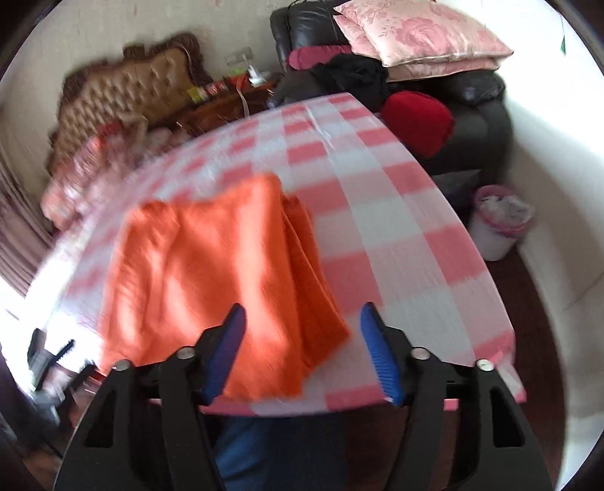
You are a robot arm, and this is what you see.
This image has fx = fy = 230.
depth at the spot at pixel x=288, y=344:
12.7 centimeters.
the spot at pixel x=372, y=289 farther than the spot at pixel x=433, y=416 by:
13.8 centimeters.
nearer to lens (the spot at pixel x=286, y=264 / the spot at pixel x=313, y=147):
The spot at pixel x=286, y=264.
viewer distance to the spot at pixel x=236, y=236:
20.4 centimeters.
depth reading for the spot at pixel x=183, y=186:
38.4 centimeters.
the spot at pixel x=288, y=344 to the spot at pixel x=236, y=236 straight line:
11.5 centimeters.
